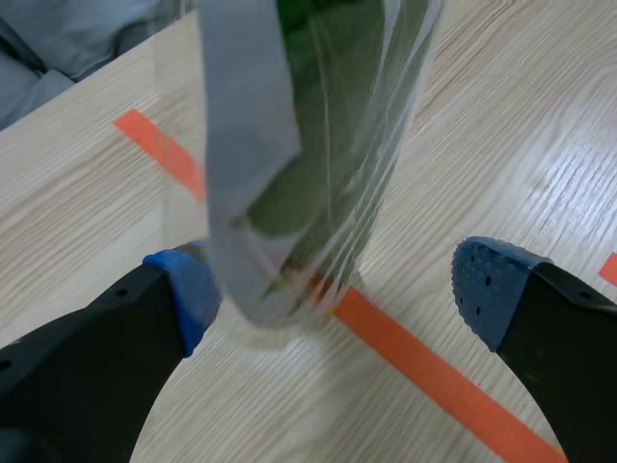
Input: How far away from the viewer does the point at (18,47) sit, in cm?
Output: 44.7 cm.
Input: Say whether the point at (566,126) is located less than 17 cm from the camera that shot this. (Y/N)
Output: N.
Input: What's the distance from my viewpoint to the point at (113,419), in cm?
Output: 7.8 cm.
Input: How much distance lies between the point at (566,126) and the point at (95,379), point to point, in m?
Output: 0.311 m.
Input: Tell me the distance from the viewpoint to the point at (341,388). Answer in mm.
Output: 193 mm.
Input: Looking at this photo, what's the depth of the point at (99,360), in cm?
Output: 7.5 cm.
